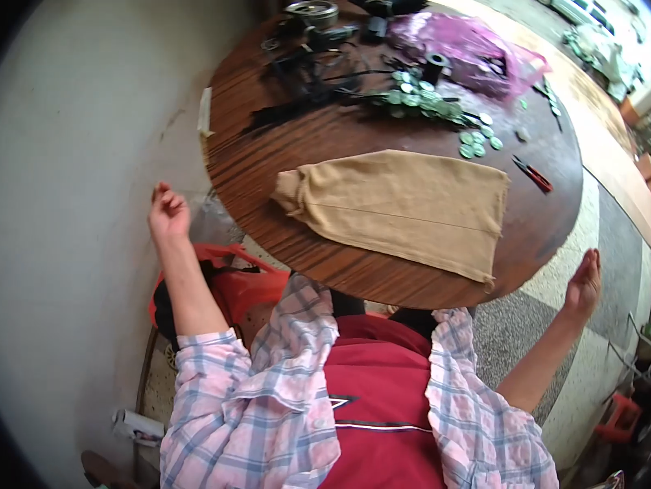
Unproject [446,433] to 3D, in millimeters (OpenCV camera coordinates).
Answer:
(111, 182, 167)

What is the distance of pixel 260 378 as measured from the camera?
219 millimetres

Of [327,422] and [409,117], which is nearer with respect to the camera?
[327,422]

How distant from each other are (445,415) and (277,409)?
0.550 ft

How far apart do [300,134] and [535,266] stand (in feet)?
1.47

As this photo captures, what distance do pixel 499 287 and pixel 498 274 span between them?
2.0 centimetres

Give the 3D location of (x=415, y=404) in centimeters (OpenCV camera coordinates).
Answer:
(9.0, 16.6, 20.8)

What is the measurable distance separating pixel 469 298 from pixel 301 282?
298 millimetres

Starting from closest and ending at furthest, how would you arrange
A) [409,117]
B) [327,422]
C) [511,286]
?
1. [327,422]
2. [511,286]
3. [409,117]

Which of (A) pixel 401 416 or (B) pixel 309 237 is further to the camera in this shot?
(B) pixel 309 237

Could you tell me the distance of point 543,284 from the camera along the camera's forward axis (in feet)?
3.02

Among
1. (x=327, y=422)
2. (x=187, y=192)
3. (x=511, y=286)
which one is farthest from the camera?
(x=187, y=192)

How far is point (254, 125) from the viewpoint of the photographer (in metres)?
0.39

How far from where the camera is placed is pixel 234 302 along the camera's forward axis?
62.5 centimetres

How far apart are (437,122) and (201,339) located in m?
0.49

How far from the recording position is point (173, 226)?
1.058ft

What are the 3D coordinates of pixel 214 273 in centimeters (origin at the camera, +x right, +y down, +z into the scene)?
(-28.1, 7.4, 58.8)

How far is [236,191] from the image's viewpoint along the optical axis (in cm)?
36.3

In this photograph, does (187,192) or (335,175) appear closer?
(335,175)

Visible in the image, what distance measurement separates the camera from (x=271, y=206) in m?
0.36

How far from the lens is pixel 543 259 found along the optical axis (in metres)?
0.30

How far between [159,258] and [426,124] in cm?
47.1

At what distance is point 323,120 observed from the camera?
37.5 centimetres
